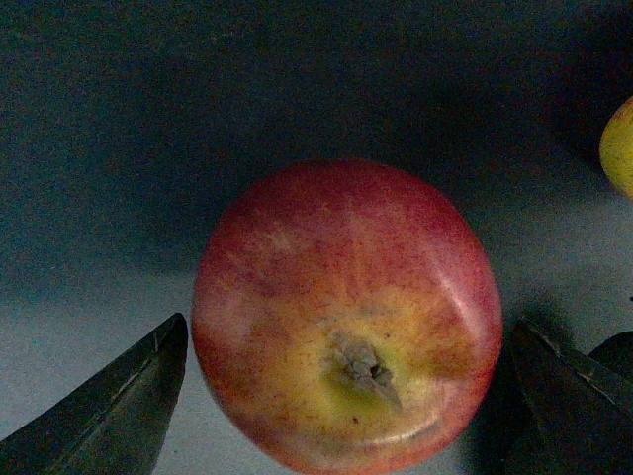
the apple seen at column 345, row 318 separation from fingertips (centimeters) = 3.2
